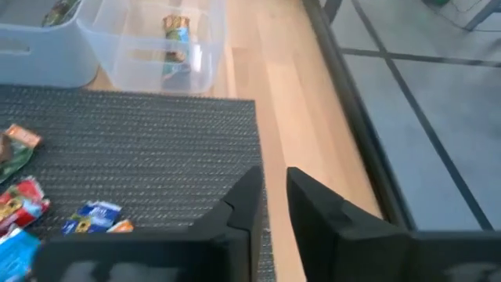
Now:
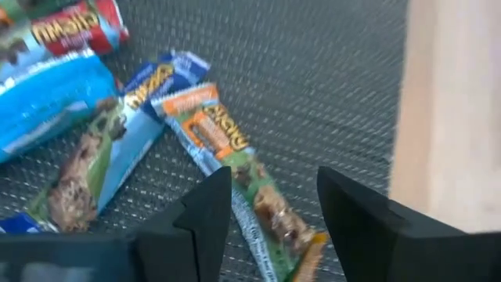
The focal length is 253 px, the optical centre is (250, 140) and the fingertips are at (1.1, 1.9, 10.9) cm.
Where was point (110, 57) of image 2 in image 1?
[35, 224]
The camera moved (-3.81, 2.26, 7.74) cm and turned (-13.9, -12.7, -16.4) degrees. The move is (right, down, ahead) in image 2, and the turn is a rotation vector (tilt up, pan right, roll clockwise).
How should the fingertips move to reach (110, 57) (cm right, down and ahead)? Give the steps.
Match in image 1: (35, 224)
Lens distortion: small
With the camera's turn undone = (35, 224) rotated by (13.9, 12.7, 16.4) degrees = (116, 107)
Disparity in y = 107 − 57 = 50 px
Pixels from centre = 107 − 140 = -33 px
Depth = (focal length × move down − pixels from centre × move ahead) / disparity = (253 × 2.26 − (-33) × 7.74) / 50 = (571.78 − (-255.42)) / 50 = 827.2 / 50 = 16.5 cm
Right of the camera = (x − centre x) × depth / focal length = (110 − 250) × 16.5 / 253 = -9.1 cm
Down from the camera = (y − centre y) × depth / focal length = (57 − 140) × 16.5 / 253 = -5.4 cm
Offset = (right, down, depth) − fingertips = (-9.1, -5.4, 16.5) − (1.1, 1.9, 10.9) = (-10.2, -7.3, 5.6) cm
If I closed now, would that point be between the fingertips? no
